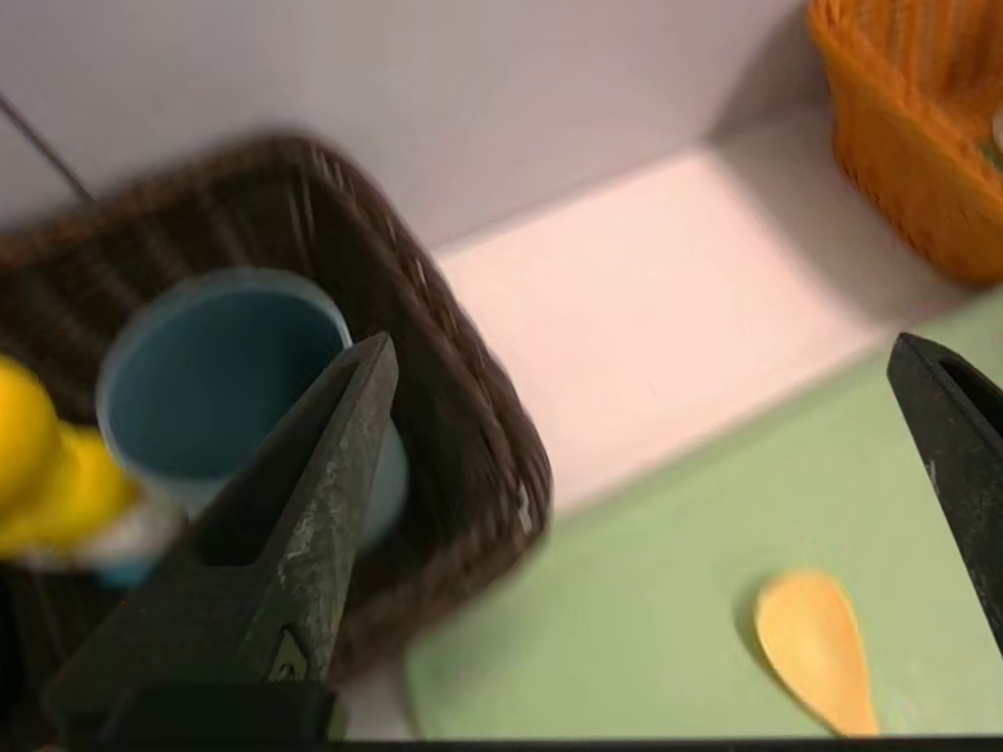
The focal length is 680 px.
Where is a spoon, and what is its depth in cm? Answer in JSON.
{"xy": [801, 614], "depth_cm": 27.4}
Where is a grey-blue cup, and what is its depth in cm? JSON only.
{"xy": [220, 353], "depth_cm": 22.0}
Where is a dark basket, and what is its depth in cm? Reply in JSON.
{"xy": [272, 205], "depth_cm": 26.7}
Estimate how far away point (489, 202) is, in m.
0.352
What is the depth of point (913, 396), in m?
0.112
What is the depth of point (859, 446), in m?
0.311
